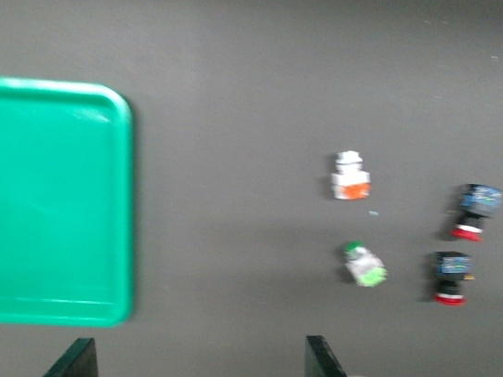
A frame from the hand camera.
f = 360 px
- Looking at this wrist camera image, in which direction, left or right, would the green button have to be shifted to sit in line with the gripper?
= left
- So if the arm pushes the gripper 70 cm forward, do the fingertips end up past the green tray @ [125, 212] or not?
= yes
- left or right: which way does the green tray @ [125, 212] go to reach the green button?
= right
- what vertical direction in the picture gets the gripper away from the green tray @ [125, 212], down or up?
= down
